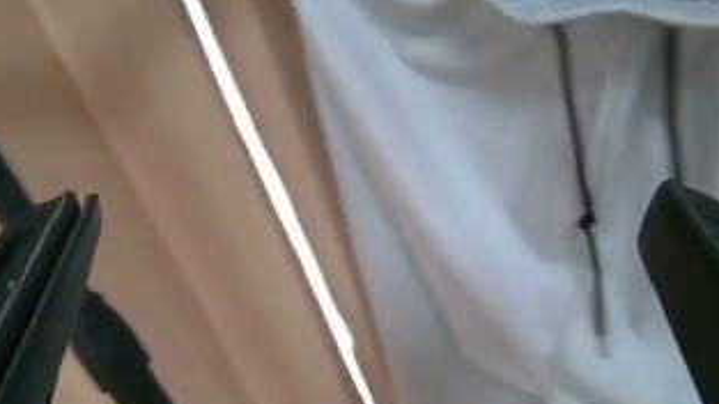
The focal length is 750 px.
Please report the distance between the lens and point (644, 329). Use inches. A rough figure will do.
Roughly 18 in.

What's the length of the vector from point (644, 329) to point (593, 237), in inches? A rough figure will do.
roughly 3 in

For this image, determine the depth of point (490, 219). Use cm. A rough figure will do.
47 cm.

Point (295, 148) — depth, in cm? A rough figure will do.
Roughly 67 cm from the viewpoint.

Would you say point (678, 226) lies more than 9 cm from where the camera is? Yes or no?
yes

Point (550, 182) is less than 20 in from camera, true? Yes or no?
yes

